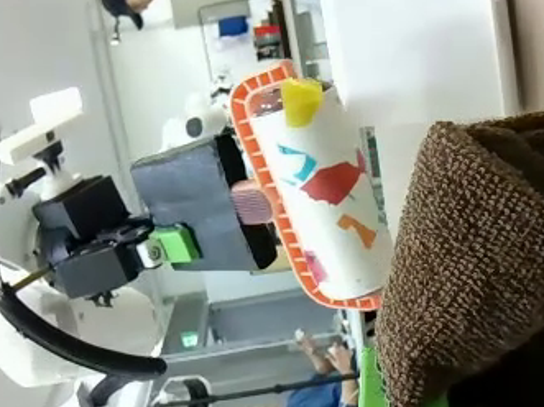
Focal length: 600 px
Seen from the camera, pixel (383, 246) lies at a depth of 283 millimeters.
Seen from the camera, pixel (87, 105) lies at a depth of 4809 millimeters.
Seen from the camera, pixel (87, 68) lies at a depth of 5000 millimeters.
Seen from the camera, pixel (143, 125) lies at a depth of 5492 millimeters.
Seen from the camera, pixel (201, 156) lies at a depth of 324 millimeters.
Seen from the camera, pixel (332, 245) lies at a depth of 277 millimeters.
